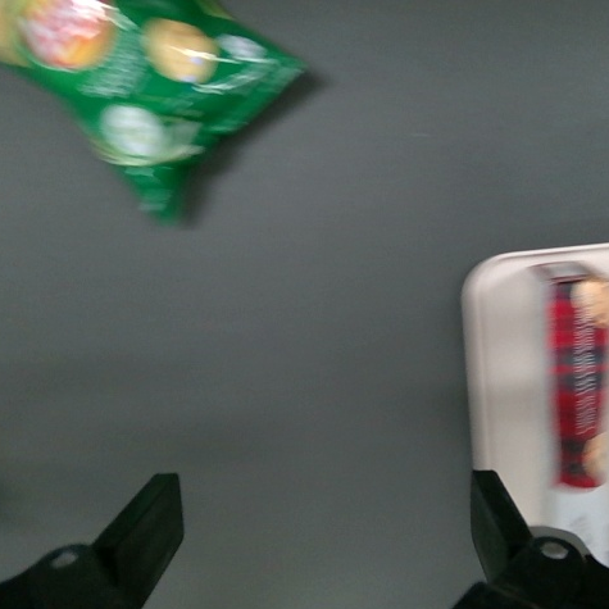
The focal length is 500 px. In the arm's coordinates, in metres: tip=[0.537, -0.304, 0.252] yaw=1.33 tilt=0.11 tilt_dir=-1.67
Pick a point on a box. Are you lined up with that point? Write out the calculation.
Box: pixel (581, 383)
Spot straight below the gripper: (375, 324)
Gap right in the image ~ 0.145 m
Gap up in the image ~ -0.030 m
Image right, in the arm's axes = (cos(yaw), sin(yaw)) = (cos(1.33), sin(1.33)) = (0.238, 0.971)
Image up, in the arm's axes = (-sin(yaw), cos(yaw)) = (-0.971, 0.238)
Move = gap right * image right + gap up * image up = 0.145 * (0.238, 0.971) + (-0.030) * (-0.971, 0.238) = (0.064, 0.134) m
New position = tip + move = (0.537, -0.304) + (0.064, 0.134) = (0.601, -0.170) m
Distance to move = sqrt(0.064**2 + 0.134**2) = 0.148 m
Lined up (within 0.02 m)? 0.148 >= 0.02, so no
